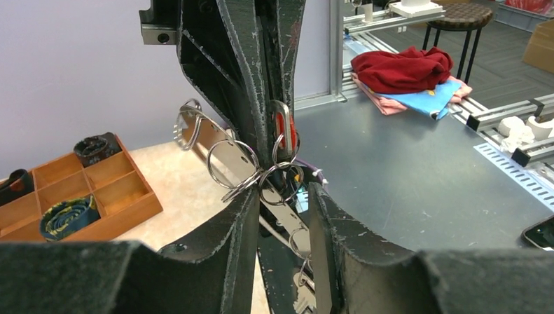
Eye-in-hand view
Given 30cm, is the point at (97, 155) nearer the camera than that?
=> no
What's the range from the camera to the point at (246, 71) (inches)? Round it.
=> The depth is 5in.
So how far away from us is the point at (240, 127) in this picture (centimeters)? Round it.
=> It's roughly 14cm from the lens.
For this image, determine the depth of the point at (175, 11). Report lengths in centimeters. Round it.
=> It's roughly 16cm from the lens.
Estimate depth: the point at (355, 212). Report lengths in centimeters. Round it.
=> 52cm or so.
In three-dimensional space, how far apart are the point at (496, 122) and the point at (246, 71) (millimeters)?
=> The distance is about 703mm.
